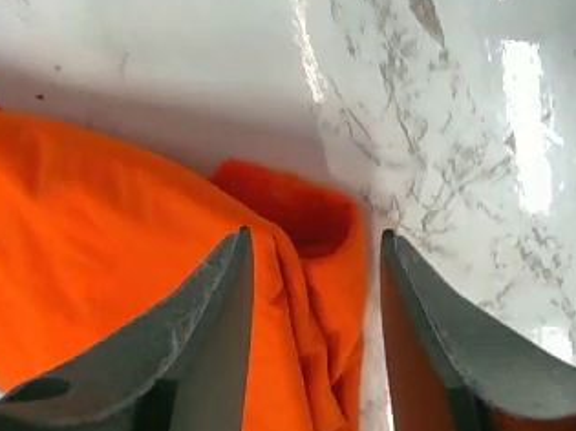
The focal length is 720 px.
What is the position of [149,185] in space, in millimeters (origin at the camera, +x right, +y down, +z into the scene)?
(-45, -10, 235)

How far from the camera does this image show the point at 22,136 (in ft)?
0.882

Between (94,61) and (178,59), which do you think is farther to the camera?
(94,61)

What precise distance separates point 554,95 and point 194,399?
0.415 feet

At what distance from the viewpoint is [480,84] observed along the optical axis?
182mm

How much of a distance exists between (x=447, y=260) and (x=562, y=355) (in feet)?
0.144

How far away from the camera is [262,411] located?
0.871 ft

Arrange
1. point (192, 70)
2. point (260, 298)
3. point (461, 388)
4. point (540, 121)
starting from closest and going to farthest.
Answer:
point (461, 388)
point (540, 121)
point (260, 298)
point (192, 70)

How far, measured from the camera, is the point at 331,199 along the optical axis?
22.9cm

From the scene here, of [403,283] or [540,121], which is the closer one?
[403,283]

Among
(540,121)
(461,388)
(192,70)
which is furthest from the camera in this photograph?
(192,70)

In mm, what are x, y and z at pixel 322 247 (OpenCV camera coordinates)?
(11, 10, 227)

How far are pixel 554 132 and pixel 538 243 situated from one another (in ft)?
0.117

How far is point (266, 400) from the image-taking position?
25.9cm

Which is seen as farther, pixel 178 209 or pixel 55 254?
pixel 55 254

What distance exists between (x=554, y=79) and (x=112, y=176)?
146 mm

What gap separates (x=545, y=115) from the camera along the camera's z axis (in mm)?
176

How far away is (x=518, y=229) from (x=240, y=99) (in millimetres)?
98

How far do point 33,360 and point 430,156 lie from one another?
0.737 feet

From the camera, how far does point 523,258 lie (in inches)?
8.00

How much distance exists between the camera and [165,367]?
85 mm

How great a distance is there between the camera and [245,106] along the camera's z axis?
0.772 feet

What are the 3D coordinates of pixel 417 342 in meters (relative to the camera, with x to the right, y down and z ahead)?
(0.017, 0.016, 0.093)
